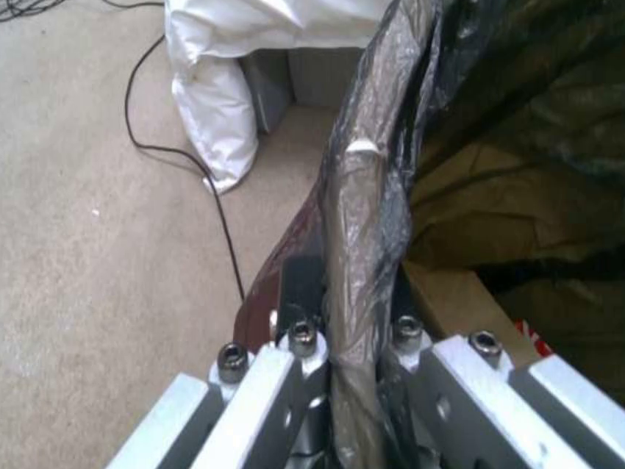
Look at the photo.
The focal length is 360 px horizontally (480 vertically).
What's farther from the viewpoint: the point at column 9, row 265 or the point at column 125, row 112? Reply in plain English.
It's the point at column 125, row 112.
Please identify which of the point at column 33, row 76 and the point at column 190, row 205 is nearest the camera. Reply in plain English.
It's the point at column 190, row 205.
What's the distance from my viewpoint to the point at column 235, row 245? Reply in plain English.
Approximately 67.4 cm.
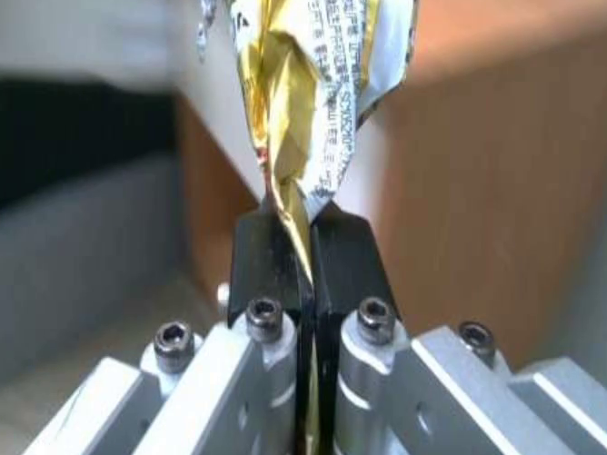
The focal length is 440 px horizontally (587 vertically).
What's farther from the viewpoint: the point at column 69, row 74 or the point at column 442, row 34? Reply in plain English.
It's the point at column 69, row 74.
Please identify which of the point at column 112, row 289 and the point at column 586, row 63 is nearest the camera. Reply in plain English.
It's the point at column 586, row 63.
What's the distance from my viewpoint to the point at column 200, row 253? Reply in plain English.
Approximately 68.5 cm.
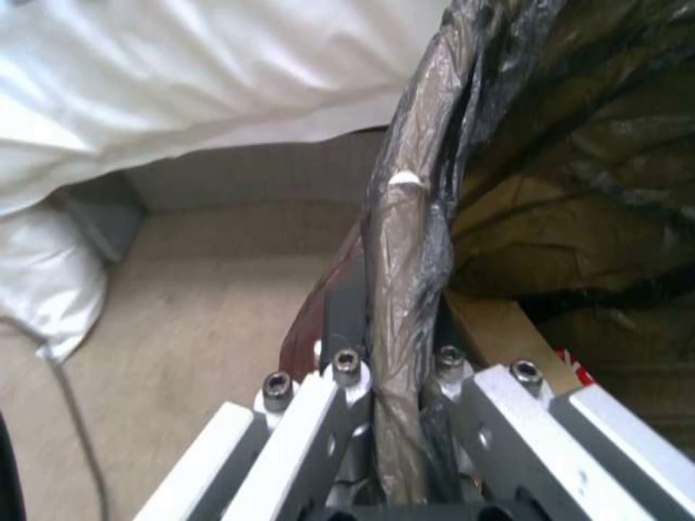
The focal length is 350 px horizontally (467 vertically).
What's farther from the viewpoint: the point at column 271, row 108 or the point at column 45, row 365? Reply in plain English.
It's the point at column 45, row 365.
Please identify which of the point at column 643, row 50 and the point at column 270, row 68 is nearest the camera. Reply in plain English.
It's the point at column 643, row 50.
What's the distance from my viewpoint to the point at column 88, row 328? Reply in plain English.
Approximately 62.9 cm.
